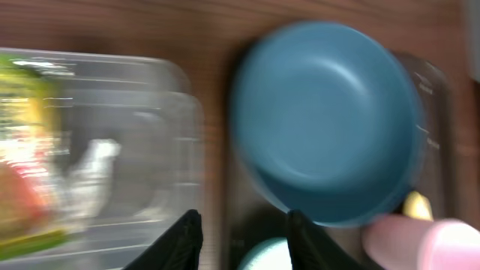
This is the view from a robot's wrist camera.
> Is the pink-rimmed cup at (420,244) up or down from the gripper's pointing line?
down
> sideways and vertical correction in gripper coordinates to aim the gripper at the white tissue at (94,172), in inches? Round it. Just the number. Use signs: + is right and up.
(-5, -2)
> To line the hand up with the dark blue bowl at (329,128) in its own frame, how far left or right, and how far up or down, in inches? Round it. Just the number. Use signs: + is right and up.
(4, -2)
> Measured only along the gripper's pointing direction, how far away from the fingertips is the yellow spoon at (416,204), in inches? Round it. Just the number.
6
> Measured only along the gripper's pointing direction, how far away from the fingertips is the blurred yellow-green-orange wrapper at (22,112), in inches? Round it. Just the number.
3
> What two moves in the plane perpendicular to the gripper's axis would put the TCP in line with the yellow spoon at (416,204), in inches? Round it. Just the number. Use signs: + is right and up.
(8, -5)
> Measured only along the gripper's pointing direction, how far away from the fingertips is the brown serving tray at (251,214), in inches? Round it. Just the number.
5
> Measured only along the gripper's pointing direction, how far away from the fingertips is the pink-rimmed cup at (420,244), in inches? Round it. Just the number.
3
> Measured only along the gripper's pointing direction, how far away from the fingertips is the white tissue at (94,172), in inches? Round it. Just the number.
4
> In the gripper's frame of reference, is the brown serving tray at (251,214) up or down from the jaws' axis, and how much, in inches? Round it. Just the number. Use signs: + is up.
-5
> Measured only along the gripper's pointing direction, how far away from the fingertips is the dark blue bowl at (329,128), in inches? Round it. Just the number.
8
